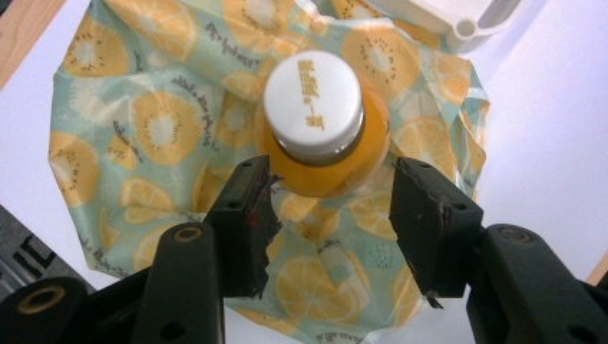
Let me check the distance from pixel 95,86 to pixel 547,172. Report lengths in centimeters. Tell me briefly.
Straight line: 32.4 centimeters.
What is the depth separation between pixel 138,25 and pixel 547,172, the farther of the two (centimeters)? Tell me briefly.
About 6.7 centimeters further away.
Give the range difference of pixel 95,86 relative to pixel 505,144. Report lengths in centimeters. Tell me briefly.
Roughly -5.9 centimeters.
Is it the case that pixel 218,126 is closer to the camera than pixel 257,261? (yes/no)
No.
